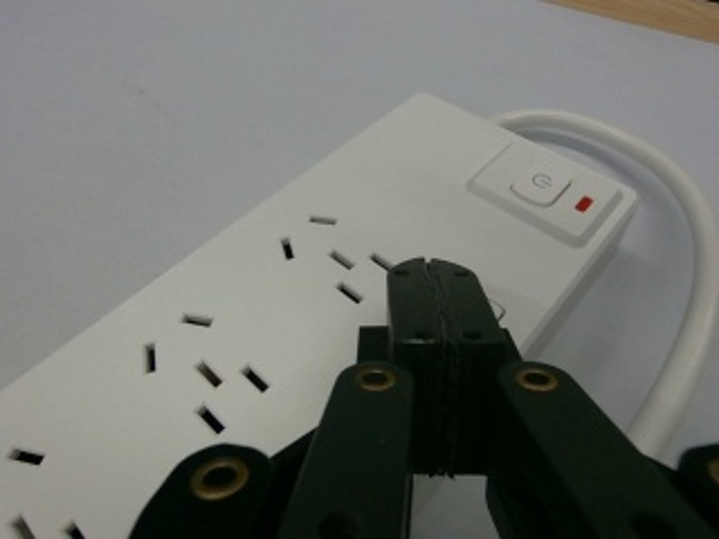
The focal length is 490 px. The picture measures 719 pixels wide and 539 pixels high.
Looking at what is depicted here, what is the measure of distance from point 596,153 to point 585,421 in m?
0.16

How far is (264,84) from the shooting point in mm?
230

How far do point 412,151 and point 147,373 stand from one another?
0.10 meters

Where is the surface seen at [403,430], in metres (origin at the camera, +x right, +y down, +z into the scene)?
(0.006, 0.021, 0.062)

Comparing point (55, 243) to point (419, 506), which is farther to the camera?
point (55, 243)

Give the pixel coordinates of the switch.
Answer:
(549,192)

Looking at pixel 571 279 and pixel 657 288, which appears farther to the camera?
pixel 657 288

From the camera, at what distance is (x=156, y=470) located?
101 millimetres

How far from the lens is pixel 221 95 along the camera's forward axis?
226 millimetres

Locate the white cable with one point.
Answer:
(706, 270)

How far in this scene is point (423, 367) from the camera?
0.08 meters

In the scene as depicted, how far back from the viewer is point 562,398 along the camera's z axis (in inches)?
2.60

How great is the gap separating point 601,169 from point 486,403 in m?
0.14

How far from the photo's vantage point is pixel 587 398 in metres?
0.07

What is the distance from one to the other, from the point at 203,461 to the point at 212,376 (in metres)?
0.05

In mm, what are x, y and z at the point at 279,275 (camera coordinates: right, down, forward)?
(-21, 1, 130)

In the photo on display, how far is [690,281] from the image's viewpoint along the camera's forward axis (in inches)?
5.85

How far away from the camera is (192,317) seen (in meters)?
0.12

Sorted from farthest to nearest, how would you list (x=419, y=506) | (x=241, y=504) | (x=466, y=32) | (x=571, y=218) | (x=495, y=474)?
(x=466, y=32) → (x=571, y=218) → (x=419, y=506) → (x=495, y=474) → (x=241, y=504)
